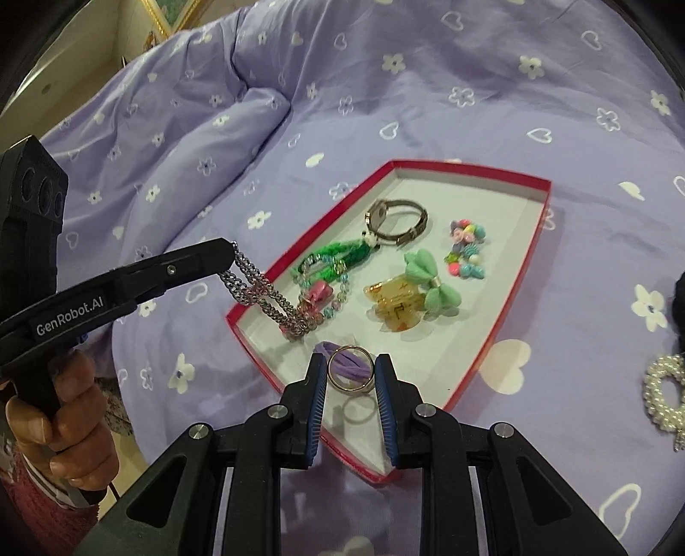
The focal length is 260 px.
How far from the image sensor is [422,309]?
18.9 centimetres

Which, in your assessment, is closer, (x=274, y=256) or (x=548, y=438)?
(x=548, y=438)

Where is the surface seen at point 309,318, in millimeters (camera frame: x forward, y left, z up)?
(224, 33, -21)

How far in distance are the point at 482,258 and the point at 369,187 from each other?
175 mm

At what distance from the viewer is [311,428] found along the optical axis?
0.253 ft

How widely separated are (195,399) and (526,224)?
354mm

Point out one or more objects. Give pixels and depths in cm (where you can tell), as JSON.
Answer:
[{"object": "bead charm", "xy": [466, 248], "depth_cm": 20.1}, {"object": "amber hair clip", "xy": [394, 306], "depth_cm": 18.4}, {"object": "green bracelet", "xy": [338, 258]}, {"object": "watch", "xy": [395, 220], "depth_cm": 27.4}, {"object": "purple hair tie", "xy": [344, 367]}, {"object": "red-rimmed white tray", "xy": [491, 299], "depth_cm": 17.4}]

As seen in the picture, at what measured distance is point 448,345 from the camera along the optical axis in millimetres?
168

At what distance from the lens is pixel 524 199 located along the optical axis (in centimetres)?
21.7

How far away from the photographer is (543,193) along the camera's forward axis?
0.197 meters

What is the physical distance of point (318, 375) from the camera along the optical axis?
0.339 ft

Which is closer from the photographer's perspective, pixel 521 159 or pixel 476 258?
pixel 476 258

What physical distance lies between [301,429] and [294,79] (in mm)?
724

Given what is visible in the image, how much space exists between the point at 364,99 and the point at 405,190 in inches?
10.33

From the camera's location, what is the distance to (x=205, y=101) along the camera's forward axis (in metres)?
0.574

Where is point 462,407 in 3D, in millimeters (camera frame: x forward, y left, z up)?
(136, -68, -68)

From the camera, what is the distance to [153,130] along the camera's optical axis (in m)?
0.478

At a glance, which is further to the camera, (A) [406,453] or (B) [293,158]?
(B) [293,158]
